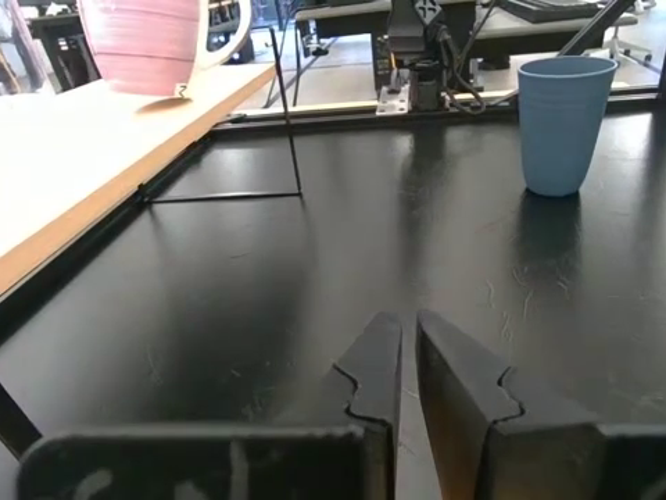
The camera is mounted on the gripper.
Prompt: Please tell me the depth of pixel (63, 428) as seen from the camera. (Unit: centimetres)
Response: 28.6

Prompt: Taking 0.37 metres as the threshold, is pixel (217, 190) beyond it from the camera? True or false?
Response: true

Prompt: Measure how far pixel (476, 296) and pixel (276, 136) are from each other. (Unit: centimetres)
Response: 49.7

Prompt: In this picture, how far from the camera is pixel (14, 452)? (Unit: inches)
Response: 6.9

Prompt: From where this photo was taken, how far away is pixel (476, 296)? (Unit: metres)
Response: 0.335

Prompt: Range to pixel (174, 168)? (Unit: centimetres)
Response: 66.4

